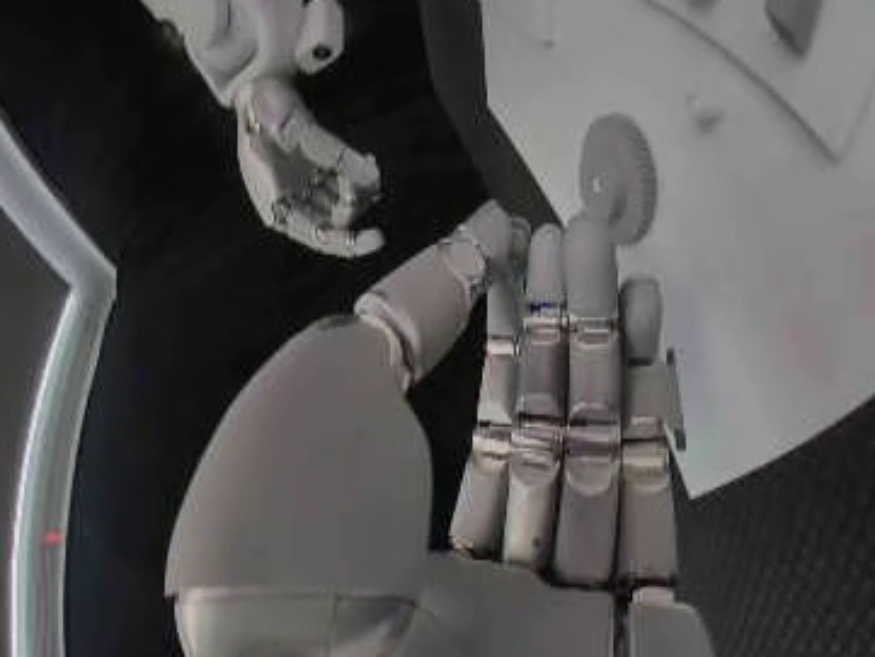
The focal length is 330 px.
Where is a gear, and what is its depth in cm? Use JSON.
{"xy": [619, 166], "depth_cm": 14.4}
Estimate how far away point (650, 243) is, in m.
0.155
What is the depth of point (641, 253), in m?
0.165
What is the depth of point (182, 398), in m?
0.892
